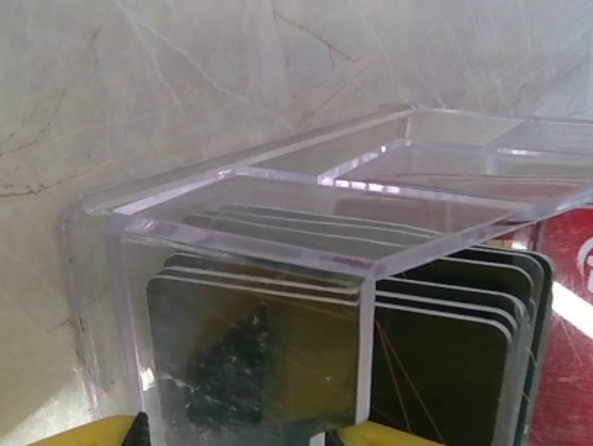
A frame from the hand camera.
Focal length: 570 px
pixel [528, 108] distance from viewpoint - 20 centimetres
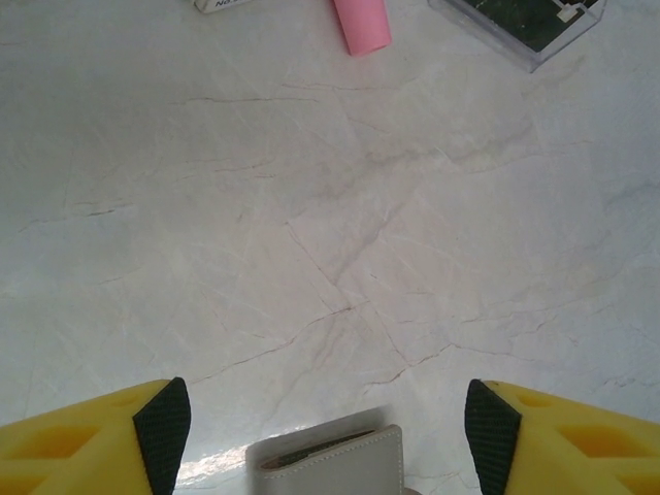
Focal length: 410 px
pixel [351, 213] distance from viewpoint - 22 centimetres
